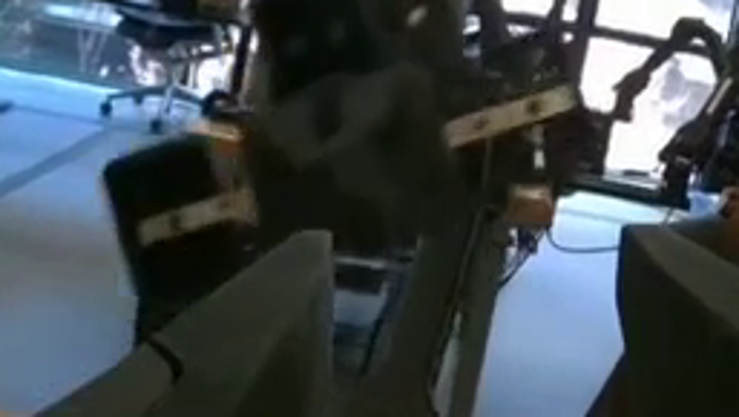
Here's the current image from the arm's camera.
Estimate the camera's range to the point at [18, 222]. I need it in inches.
~138.4 in.
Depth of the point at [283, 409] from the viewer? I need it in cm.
~8.0 cm.
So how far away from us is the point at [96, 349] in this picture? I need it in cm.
~272.7 cm.
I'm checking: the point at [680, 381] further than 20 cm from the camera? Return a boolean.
False
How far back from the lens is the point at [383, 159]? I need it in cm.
~33.1 cm.
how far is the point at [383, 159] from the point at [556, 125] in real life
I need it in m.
~0.076 m.
